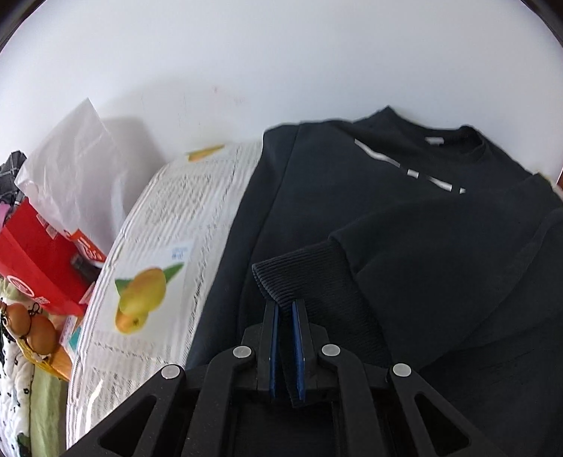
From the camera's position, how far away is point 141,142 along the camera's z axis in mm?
322

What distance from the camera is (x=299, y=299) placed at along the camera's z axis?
11.5 centimetres

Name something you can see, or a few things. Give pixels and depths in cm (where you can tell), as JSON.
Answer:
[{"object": "black sweatshirt", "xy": [362, 197], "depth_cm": 17.3}, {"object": "red box", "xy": [36, 257]}, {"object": "white plastic bag", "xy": [73, 175]}, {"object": "fruit-print tablecloth", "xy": [167, 250], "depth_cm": 19.9}]

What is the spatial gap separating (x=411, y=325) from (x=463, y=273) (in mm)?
58

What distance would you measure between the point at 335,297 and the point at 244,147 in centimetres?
26.3

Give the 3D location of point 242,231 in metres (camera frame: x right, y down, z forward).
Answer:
(-0.026, 0.002, 0.156)

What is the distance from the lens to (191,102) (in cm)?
28.5

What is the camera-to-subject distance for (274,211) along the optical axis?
16.7cm

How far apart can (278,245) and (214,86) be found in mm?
262

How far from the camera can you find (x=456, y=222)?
15.2 centimetres

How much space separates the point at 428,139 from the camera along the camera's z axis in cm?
27.4

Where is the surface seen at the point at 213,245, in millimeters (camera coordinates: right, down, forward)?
(-60, 14, 197)

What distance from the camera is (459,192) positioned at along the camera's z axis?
19.6 centimetres

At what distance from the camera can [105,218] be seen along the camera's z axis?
0.962 feet

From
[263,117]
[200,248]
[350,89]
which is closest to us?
[200,248]

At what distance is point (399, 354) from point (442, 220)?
0.118m

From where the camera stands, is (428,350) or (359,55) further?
(359,55)

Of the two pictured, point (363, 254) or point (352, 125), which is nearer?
point (363, 254)
